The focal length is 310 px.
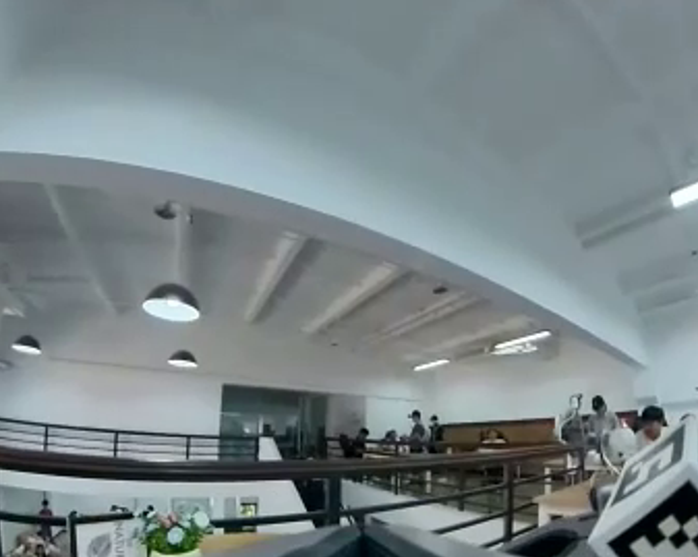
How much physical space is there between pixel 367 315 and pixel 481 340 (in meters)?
2.188

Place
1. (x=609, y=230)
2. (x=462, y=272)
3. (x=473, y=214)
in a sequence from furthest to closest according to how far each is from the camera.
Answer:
(x=609, y=230), (x=473, y=214), (x=462, y=272)

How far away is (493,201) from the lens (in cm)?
241.8

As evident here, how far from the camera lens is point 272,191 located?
1.396 meters

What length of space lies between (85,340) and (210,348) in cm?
216.9

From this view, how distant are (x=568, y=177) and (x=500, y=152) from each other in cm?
79.6

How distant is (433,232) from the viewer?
5.996ft

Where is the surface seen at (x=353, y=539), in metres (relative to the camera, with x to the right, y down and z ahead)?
(0.001, 0.080, 0.075)

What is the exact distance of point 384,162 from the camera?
6.252 feet

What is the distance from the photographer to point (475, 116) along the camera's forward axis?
252.3 cm

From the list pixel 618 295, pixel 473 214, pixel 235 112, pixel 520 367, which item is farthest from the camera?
pixel 520 367

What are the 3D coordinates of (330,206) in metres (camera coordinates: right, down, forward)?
(-0.087, -0.342, 1.518)

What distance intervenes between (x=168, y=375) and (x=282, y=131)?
16.068ft

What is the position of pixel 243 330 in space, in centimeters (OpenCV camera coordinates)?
(-200.1, 91.2, 572.7)

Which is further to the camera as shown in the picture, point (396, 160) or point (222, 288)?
point (222, 288)

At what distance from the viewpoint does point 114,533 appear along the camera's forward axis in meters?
0.414

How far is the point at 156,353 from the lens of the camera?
4.826 m

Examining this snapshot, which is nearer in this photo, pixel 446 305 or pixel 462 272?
pixel 462 272

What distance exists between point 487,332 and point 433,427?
209.0 cm

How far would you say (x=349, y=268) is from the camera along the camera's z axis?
4301mm

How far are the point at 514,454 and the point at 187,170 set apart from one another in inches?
87.41

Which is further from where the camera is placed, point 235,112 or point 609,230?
point 609,230

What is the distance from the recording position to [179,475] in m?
0.811
